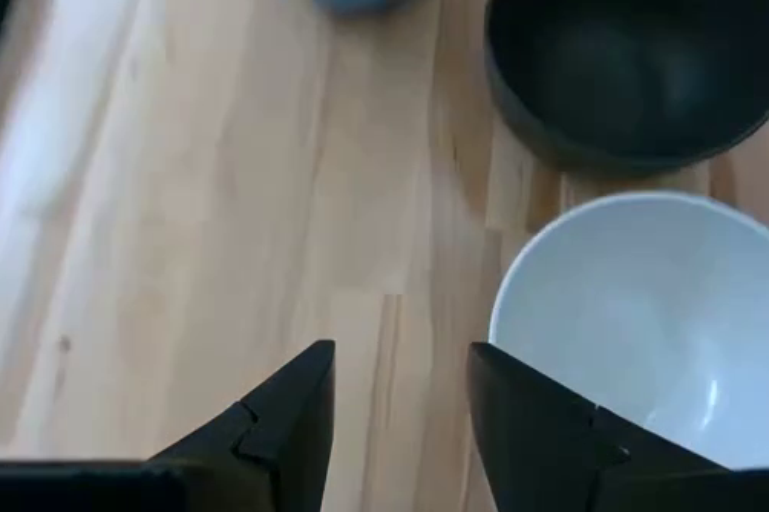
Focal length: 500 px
### I'm aiming for the white bowl seen at (665, 307): left or right from here?
From what I can see, right.

### relative position of the black round bowl seen at (639, 83) wrt fingertips in gripper coords
To get to the black round bowl seen at (639, 83): 6.2 inches to the right, 2.6 inches up and 9.1 inches forward.

### what depth is the white bowl seen at (665, 307) at
Its depth is about 10.5 inches.

